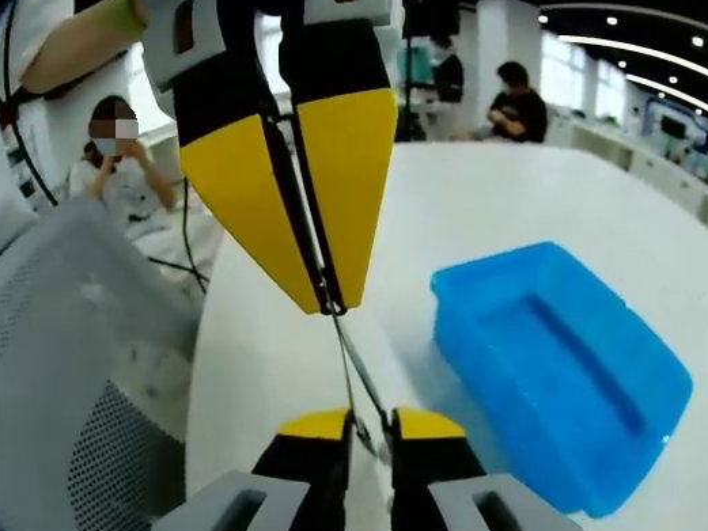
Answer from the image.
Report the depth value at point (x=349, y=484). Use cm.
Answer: roughly 11.8 cm
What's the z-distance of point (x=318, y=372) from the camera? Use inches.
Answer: roughly 7.0 in
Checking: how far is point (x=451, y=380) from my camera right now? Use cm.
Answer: roughly 16.5 cm
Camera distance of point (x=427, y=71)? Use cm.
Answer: roughly 131.2 cm
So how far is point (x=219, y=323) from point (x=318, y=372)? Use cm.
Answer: roughly 9.8 cm
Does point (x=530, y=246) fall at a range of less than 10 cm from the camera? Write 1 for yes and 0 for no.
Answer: 0
